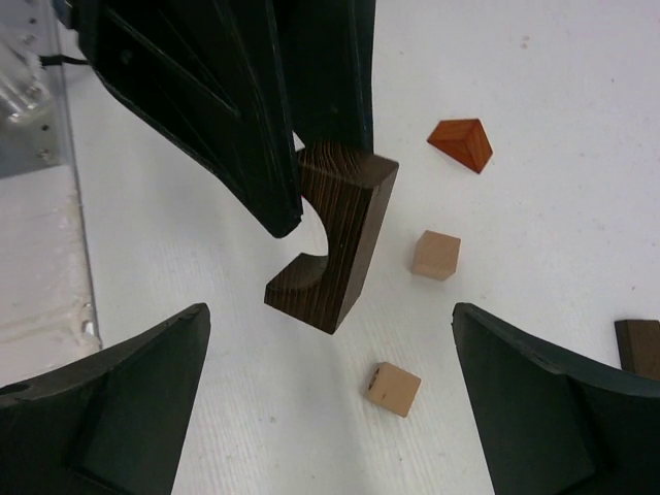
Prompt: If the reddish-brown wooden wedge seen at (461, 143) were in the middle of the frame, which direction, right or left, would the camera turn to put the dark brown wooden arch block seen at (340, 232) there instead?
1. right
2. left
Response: 2.

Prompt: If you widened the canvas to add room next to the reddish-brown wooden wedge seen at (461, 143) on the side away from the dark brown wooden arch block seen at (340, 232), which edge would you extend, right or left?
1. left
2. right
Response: 2.

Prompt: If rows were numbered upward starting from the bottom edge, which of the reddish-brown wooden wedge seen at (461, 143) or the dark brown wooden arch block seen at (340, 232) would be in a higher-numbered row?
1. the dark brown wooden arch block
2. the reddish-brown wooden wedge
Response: 2.

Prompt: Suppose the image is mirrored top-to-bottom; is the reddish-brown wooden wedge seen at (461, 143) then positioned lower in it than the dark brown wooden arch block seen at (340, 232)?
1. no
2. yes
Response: 2.

